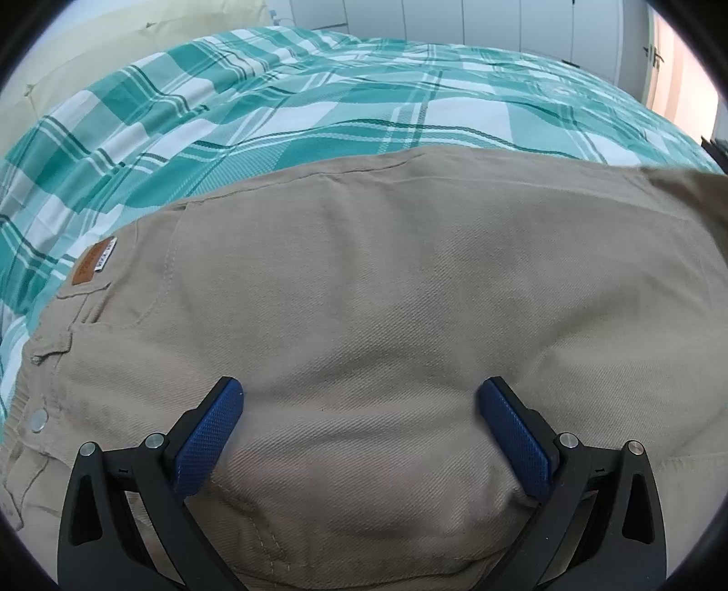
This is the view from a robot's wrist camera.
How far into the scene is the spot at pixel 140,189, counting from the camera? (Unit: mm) Somewhere near 213mm.
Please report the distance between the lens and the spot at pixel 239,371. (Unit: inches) I'd say 4.2in.
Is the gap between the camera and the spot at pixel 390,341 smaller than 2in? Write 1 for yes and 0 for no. 0
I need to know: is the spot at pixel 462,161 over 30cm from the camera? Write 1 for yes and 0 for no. 0
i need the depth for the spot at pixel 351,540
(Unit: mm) Estimated at 68mm.
